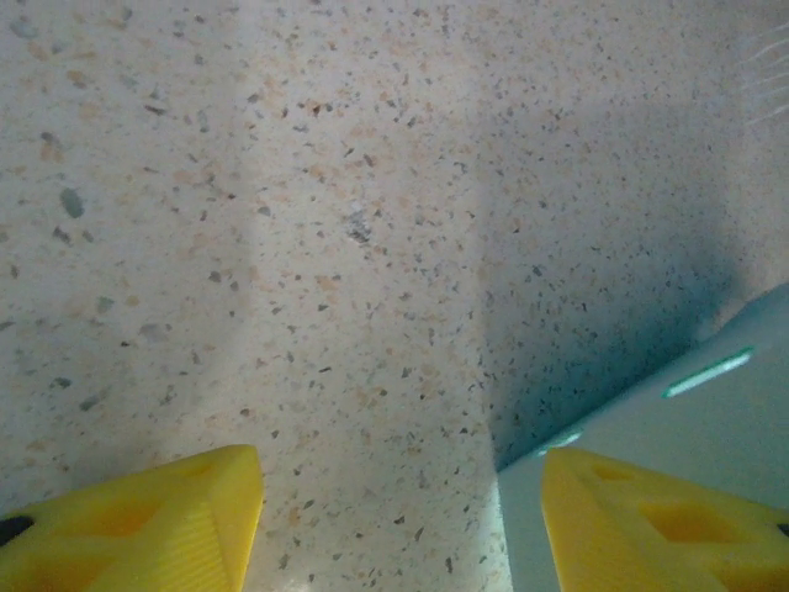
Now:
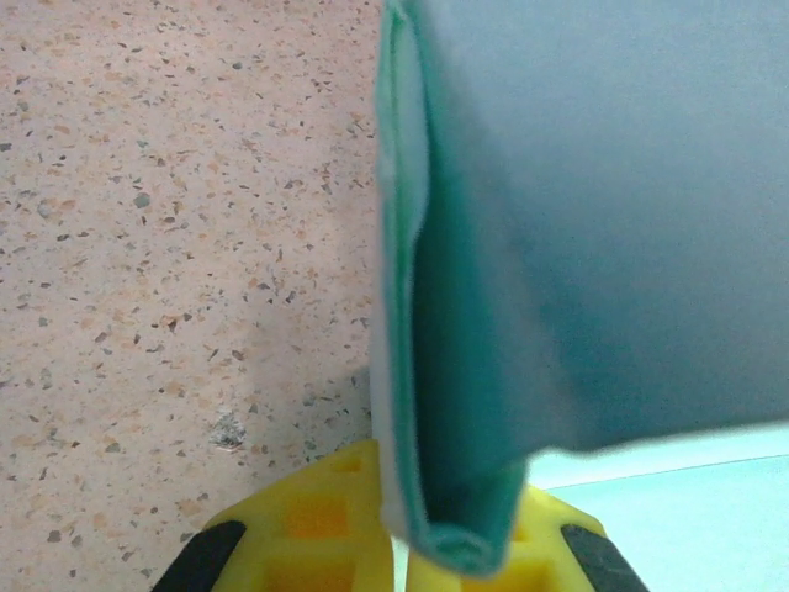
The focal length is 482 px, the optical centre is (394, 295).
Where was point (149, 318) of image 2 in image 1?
[296, 96]
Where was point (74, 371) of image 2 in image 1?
[228, 123]
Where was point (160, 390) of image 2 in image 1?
[304, 170]
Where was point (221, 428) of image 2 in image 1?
[352, 222]
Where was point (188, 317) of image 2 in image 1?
[329, 108]
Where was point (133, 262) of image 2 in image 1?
[283, 31]
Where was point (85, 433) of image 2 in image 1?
[240, 189]
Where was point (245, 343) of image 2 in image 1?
[375, 151]
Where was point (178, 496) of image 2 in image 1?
[317, 271]
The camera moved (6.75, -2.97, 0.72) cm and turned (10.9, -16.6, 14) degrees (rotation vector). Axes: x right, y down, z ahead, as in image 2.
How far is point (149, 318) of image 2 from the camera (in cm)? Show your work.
Match in image 1: (296, 96)
Lens distortion: small
Corrected for the turn = (296, 96) rotated by (-10.9, 16.6, -14) degrees = (407, 211)
Disparity in x = 407 − 149 = 258 px
Pixels from centre = 407 − 394 = 13 px
Depth = (focal length × move right − pixels from centre × move ahead) / disparity = (482 × 6.75 − 13 × 0.72) / 258 = (3253.5 − 9.36) / 258 = 3244.14 / 258 = 12.6 cm
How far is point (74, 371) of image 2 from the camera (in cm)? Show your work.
Match in image 1: (228, 123)
Lens distortion: small
Corrected for the turn = (228, 123) rotated by (-10.9, 16.6, -14) degrees = (354, 252)
Disparity in x = 354 − 74 = 280 px
Pixels from centre = 354 − 394 = -40 px
Depth = (focal length × move right − pixels from centre × move ahead) / disparity = (482 × 6.75 − (-40) × 0.72) / 280 = (3253.5 − (-28.8)) / 280 = 3282.3 / 280 = 11.7 cm
